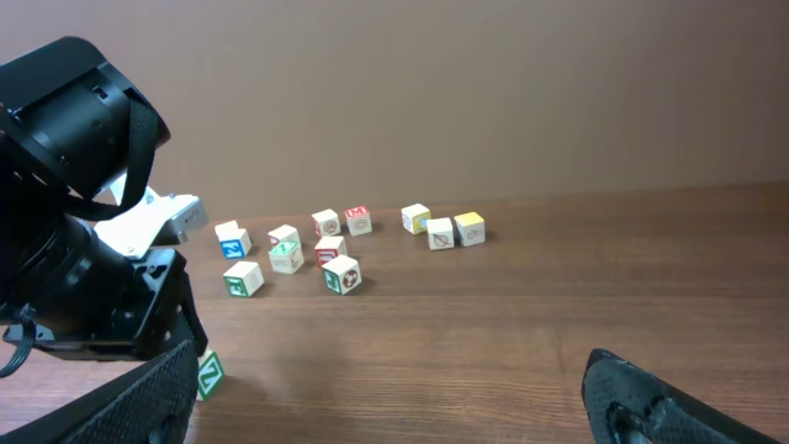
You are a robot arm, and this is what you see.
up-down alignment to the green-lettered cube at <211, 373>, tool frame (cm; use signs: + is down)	18.7
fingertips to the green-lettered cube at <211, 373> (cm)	30.1
